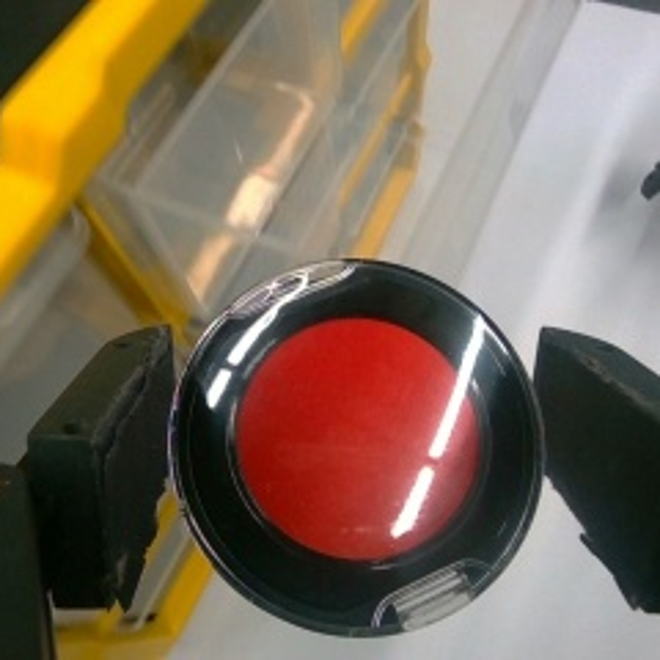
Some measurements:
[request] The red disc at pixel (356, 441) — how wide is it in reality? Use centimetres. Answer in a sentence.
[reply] The red disc at pixel (356, 441) is approximately 3.4cm in width.
